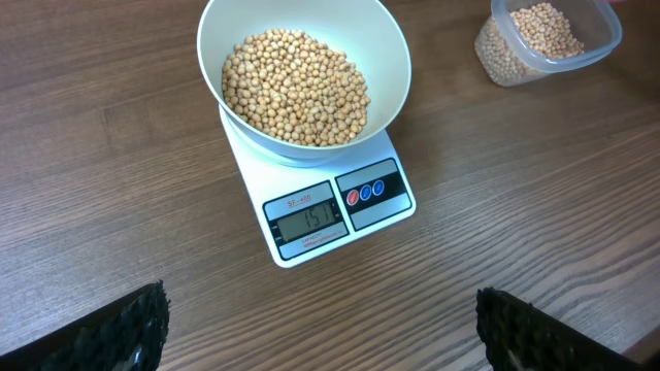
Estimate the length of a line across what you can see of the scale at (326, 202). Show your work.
True size ≈ 15.0 cm
Edges: (248, 189), (387, 135)
Size in pixels = √((387 − 248)² + (189 − 135)²) = 149 px
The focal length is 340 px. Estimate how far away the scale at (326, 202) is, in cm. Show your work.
Distance = focal length × true size / size in pixels = 340 × 15.0 / 149 = 34.2 cm
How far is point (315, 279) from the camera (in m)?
0.313
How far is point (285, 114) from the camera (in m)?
0.283
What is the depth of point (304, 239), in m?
0.305
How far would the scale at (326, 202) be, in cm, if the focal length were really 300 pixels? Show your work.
Distance = focal length × true size / size in pixels = 300 × 15.0 / 149 = 30.2 cm
